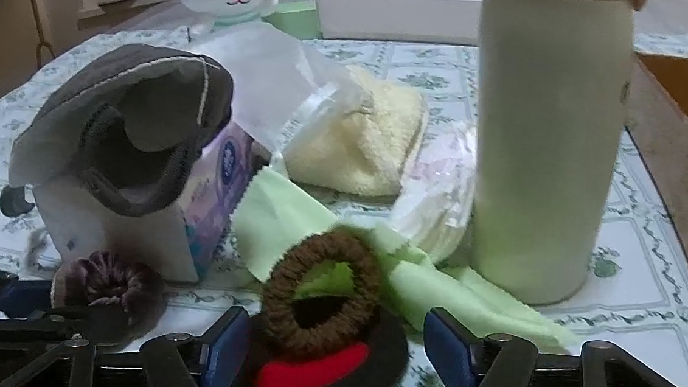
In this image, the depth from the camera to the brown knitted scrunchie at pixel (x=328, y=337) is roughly 6.9 inches.
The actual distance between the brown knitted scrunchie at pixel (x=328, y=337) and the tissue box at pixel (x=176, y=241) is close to 3.6 inches.
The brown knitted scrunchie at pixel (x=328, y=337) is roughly 2.0 inches across.
